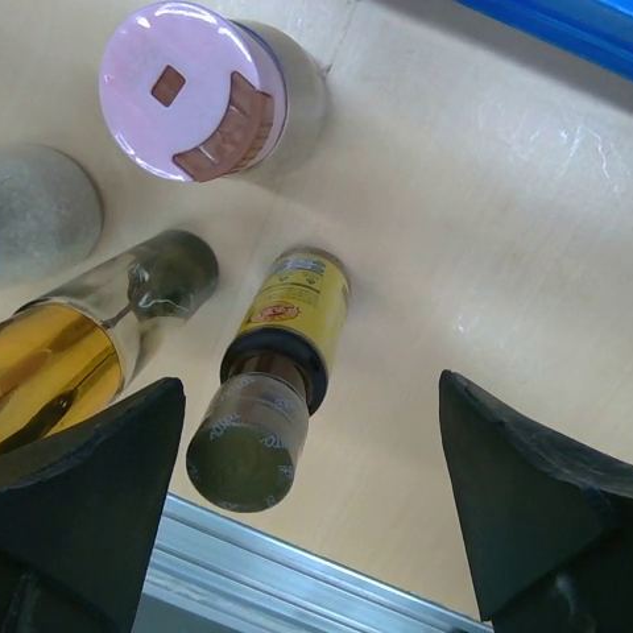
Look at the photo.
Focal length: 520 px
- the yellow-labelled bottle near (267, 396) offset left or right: 0.4in left
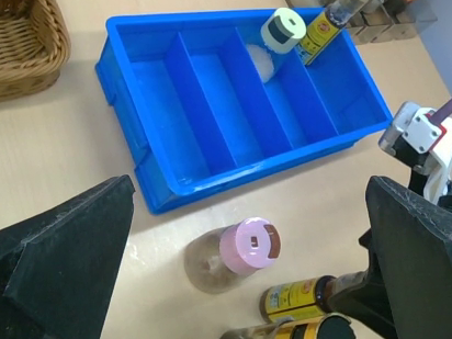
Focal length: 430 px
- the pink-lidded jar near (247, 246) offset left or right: 0.4in left
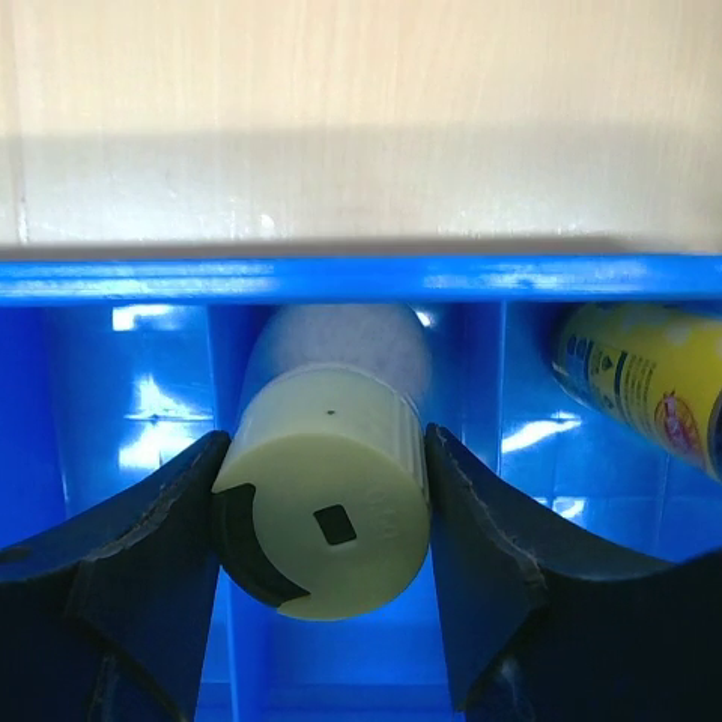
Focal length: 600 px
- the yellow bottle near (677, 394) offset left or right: 3.1in right
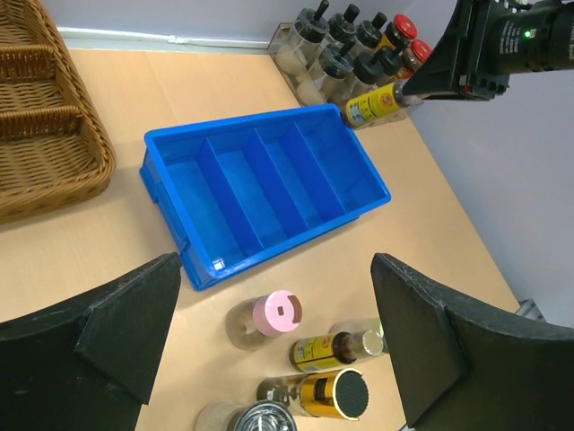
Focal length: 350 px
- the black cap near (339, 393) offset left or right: 2.0in right
